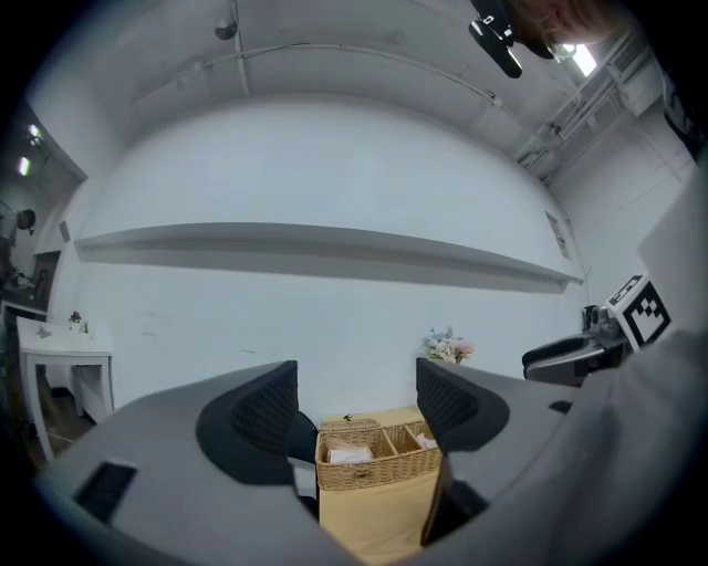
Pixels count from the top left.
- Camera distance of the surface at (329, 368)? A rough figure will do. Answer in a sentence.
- The distance from the camera to the surface at (329, 368) is 62 cm.
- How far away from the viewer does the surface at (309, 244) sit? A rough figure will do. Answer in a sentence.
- The camera sees the surface at (309, 244) at a depth of 76 cm.
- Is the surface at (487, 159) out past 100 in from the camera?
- no
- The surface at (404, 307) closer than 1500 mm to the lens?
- yes
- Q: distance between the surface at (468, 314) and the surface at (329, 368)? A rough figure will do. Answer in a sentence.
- The distance from the surface at (468, 314) to the surface at (329, 368) is 76 cm.
